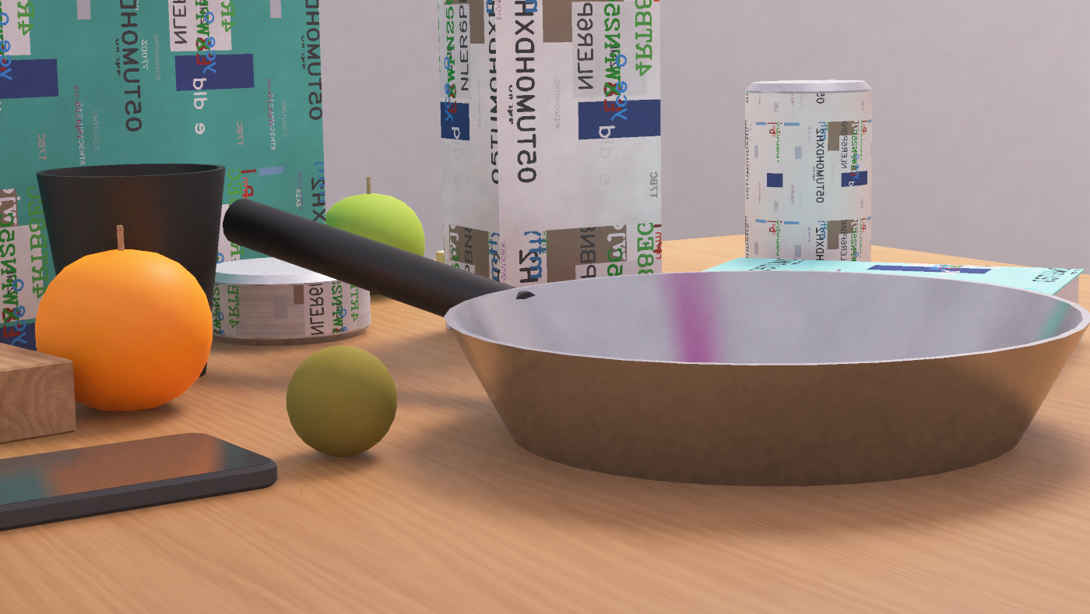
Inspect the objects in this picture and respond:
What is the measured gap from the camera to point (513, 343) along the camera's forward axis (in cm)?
77.1

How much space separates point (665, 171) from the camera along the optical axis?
4223mm

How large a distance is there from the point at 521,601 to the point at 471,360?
7.59 inches

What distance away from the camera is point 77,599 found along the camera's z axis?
0.520 metres

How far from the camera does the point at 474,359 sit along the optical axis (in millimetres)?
686

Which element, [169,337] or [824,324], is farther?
[824,324]

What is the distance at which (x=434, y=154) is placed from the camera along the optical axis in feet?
15.498

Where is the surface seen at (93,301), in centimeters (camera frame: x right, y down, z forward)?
(-17.7, -0.2, 74.8)

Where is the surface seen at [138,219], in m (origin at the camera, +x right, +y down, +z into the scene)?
(-0.173, -0.037, 0.815)

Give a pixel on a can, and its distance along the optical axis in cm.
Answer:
[808, 170], 97.6 cm

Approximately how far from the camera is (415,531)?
58.5 cm

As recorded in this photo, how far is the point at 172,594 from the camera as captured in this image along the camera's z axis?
522 millimetres

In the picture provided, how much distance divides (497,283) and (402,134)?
4028 millimetres

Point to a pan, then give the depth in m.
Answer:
(726, 325), 0.828 m

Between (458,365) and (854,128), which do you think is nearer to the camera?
(458,365)

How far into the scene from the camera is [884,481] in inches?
25.15

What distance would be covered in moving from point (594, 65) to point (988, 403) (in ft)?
1.148

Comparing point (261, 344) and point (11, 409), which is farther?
point (261, 344)

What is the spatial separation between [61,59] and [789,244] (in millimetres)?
376
